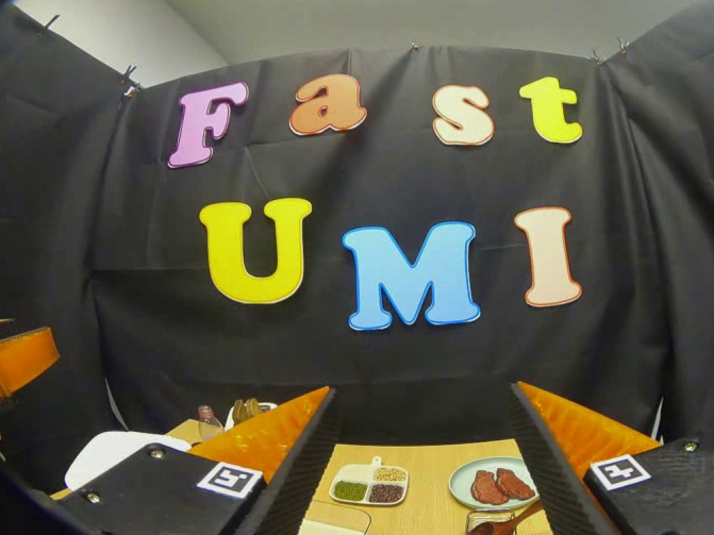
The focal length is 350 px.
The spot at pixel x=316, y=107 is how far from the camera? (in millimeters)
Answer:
949 millimeters
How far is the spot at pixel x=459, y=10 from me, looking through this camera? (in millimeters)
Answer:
1606 millimeters
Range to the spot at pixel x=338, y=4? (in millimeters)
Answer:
1683 millimeters
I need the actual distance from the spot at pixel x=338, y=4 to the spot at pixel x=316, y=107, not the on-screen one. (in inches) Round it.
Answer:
64 inches
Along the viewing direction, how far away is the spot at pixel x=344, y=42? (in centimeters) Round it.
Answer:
211 centimeters
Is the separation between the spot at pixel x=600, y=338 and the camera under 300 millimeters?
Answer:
nope
